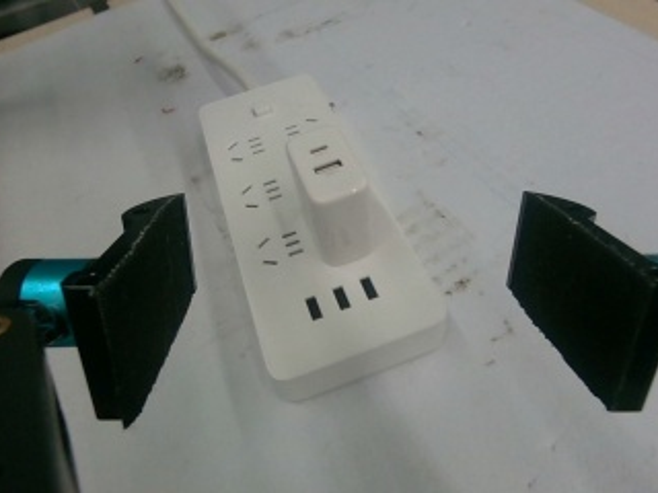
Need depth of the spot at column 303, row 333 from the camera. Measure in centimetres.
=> 20.4 cm.
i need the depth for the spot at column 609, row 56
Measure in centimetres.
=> 34.5 cm.
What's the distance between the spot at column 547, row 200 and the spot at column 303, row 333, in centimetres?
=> 13.0 cm.
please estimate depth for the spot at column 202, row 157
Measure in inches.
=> 13.0 in.
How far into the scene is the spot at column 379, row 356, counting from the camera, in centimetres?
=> 20.4 cm.
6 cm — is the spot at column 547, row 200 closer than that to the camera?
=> No.
